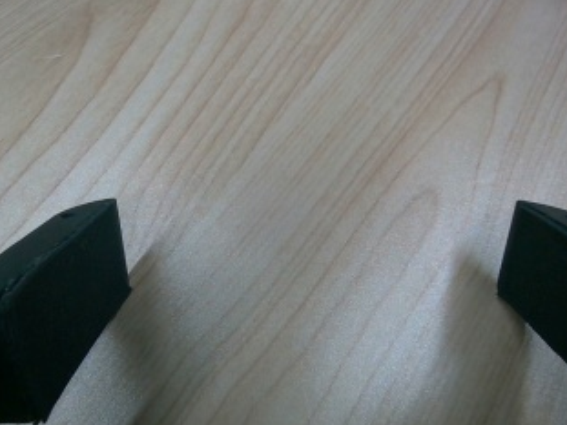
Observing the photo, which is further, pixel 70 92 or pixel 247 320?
pixel 70 92

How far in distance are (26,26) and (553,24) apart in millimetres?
182

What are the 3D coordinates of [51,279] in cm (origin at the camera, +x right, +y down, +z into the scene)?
(-3.7, 1.1, 6.2)

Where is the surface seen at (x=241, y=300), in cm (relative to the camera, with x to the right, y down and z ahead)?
(-1.0, 2.1, 9.7)

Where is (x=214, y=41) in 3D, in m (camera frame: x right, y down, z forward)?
(-0.023, -0.057, 0.132)

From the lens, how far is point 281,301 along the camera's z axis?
9.7 centimetres

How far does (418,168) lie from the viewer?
11.2 centimetres

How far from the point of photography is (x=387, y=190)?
0.109 metres

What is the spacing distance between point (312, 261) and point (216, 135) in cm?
4.7

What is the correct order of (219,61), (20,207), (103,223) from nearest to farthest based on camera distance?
(103,223) < (20,207) < (219,61)

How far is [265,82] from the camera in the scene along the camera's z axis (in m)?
0.125

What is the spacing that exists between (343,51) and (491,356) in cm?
9.9

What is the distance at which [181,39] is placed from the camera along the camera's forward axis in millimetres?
132

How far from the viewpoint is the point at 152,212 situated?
106mm

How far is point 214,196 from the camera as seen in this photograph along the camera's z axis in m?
0.108

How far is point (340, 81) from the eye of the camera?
125mm

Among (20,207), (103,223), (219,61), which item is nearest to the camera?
(103,223)

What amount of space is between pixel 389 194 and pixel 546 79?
69mm

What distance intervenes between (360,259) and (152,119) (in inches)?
2.89

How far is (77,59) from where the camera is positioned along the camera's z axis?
128 millimetres

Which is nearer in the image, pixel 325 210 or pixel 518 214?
pixel 518 214

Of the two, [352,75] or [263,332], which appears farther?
[352,75]

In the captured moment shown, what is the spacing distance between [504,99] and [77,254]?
0.125 meters
